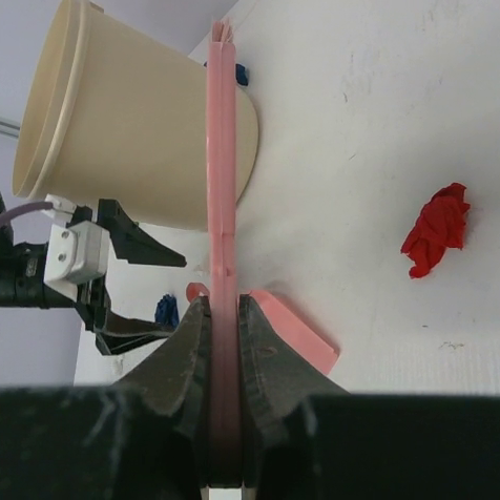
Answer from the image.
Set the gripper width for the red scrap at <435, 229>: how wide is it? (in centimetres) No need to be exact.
4 cm
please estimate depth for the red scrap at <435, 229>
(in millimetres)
316 mm
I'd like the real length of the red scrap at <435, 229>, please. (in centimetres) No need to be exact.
8 cm
